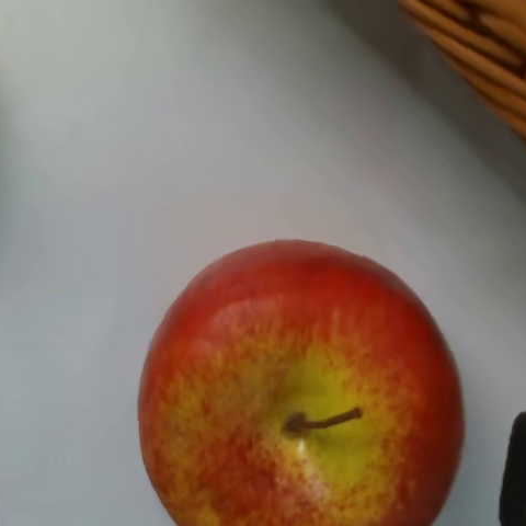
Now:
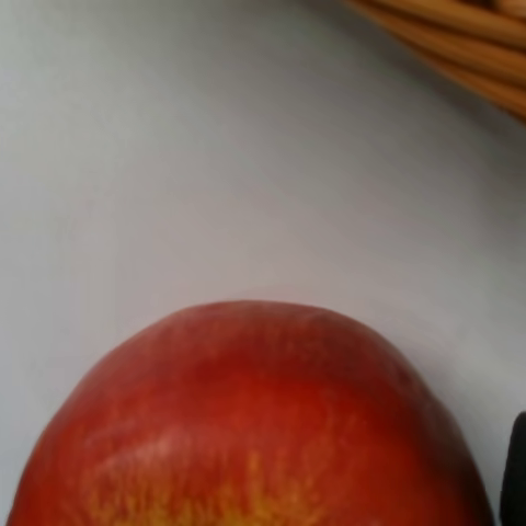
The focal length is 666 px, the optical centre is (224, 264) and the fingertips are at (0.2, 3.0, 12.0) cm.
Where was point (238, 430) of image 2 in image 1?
[328, 297]
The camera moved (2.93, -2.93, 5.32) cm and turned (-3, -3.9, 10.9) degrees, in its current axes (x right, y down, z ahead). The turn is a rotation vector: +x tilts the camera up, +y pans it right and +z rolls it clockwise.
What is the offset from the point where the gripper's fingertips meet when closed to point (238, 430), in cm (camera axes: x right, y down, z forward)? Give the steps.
In image 1: (328, 297)
Lens distortion: small
Corrected for the turn = (328, 297) rotated by (3, 3.9, -10.9) degrees = (376, 238)
Parallax in y = 238 − 430 = -192 px
Pixels from centre = 238 − 264 = -26 px
Depth = (focal length × move down − pixels from centre × move ahead) ÷ parallax = (666 × (-2.93) − (-26) × 5.32) ÷ (-192) = (-1951.38 − (-138.32)) ÷ (-192) = -1813.06 ÷ (-192) = 9.4 cm
Right of the camera = (x − centre x) × depth ÷ focal length = (238 − 224) × 9.4 ÷ 666 = 0.2 cm
Down from the camera = (y − centre y) × depth ÷ focal length = (430 − 264) × 9.4 ÷ 666 = 2.3 cm
From the fingertips = (right, down, depth) − fingertips = (0.2, 2.3, 9.4) − (0.2, 3.0, 12.0) = (0.0, -0.7, -2.6) cm
Between the fingers? maybe
